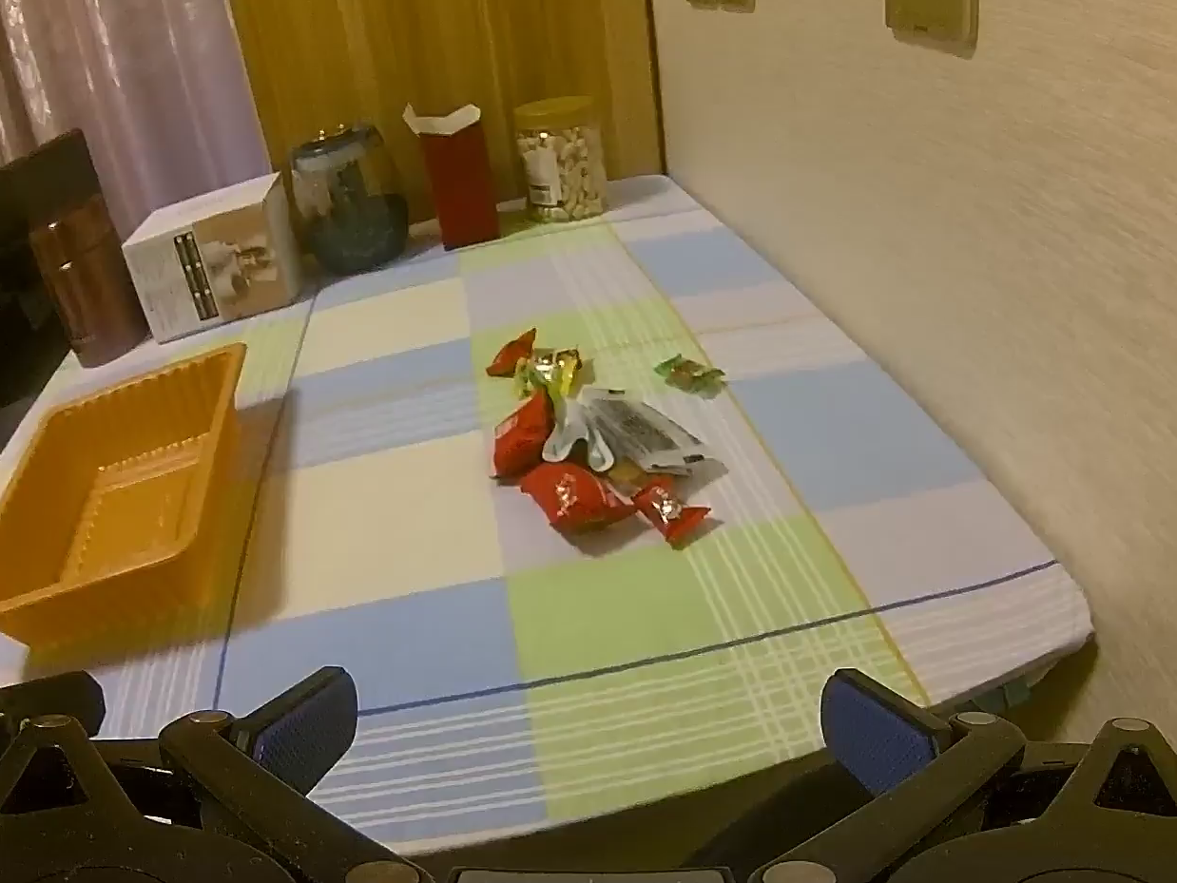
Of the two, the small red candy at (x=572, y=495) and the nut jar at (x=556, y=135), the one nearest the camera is the small red candy.
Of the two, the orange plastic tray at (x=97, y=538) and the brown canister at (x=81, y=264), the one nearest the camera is the orange plastic tray.
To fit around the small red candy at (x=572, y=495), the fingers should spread 5.2 centimetres.
